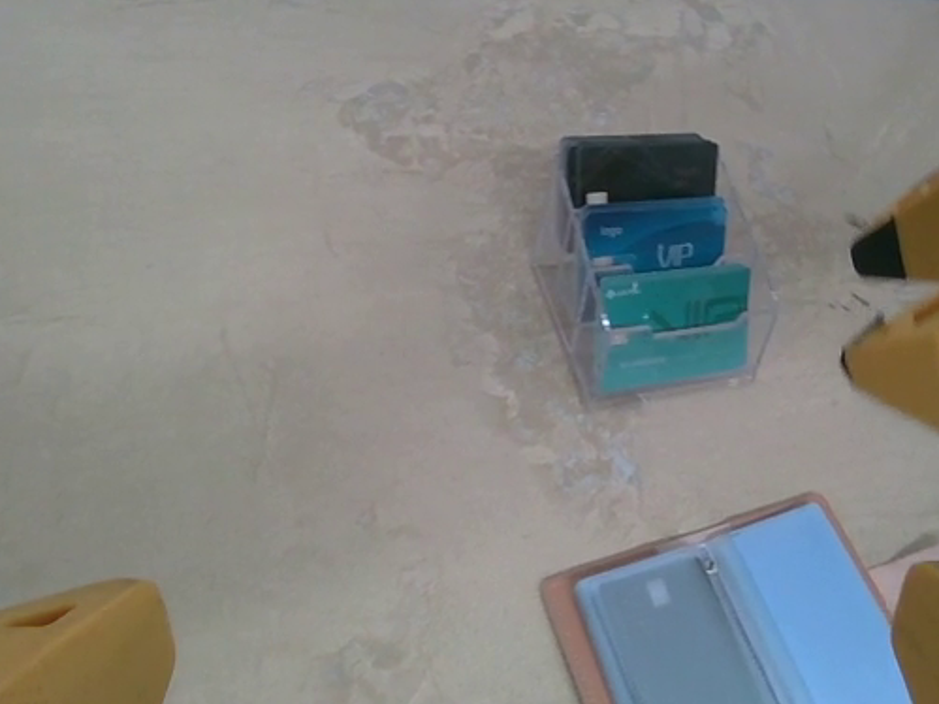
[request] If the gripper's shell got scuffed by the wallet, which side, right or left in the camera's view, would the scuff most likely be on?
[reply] right
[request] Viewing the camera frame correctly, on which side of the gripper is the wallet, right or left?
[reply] right
